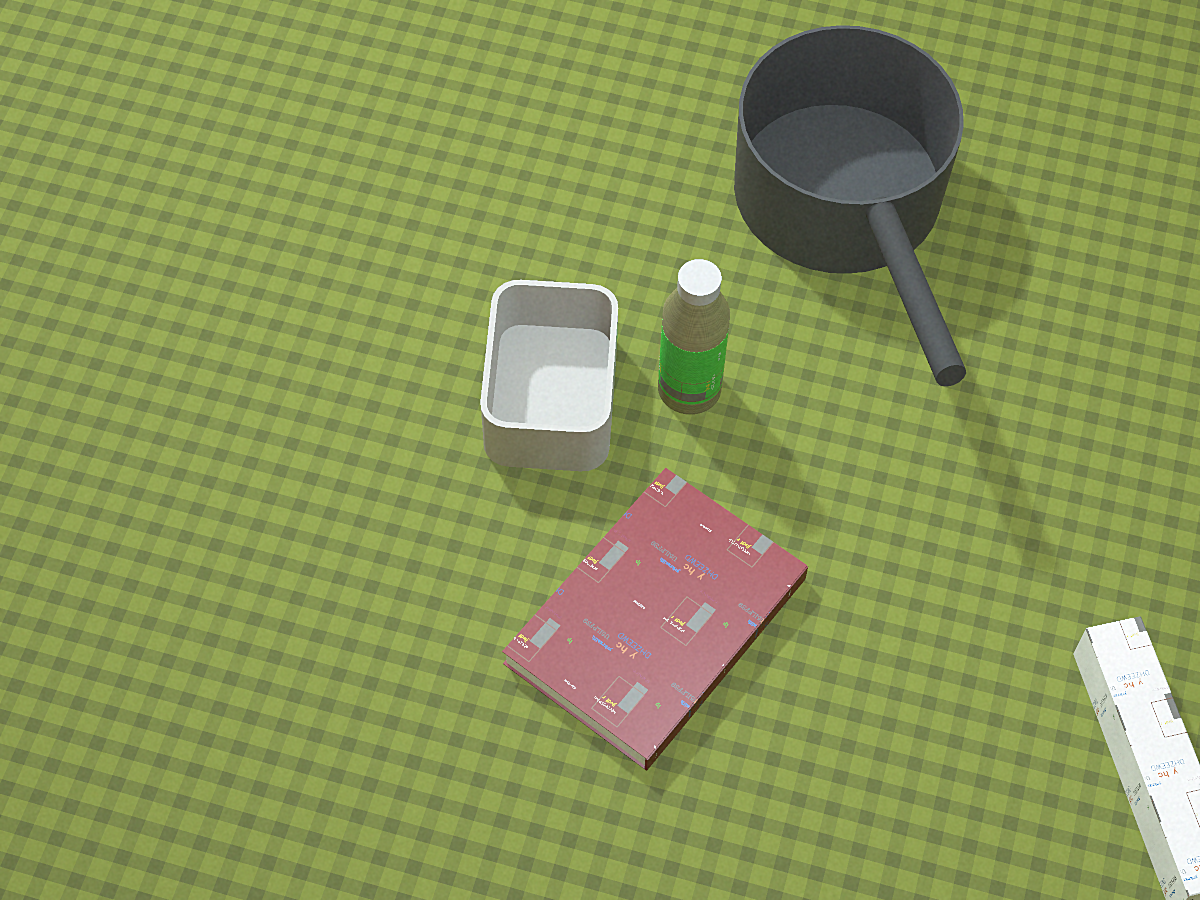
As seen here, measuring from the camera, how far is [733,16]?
179.4cm

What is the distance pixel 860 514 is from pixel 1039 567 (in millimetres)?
133

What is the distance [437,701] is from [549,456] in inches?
7.86

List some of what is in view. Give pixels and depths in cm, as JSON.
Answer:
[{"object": "bottle", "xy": [694, 340], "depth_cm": 151.6}, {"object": "book", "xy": [655, 617], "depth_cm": 150.0}]

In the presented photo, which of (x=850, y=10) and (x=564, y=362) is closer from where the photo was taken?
(x=564, y=362)

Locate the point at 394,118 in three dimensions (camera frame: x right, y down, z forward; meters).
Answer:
(-0.166, -0.268, 1.738)

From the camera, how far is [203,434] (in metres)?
1.59

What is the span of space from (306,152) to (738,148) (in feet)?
1.14

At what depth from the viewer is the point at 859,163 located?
1716mm

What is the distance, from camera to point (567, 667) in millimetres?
1481

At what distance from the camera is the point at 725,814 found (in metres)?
1.45

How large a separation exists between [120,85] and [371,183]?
0.756 ft

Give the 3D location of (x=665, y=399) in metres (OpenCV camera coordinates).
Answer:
(0.049, -0.038, 1.604)

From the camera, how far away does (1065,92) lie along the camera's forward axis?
1759 millimetres

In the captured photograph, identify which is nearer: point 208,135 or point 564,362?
point 564,362

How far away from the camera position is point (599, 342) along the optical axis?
1632 millimetres

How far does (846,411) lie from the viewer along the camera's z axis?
1.61 meters

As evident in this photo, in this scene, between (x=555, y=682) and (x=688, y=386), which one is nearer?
(x=555, y=682)
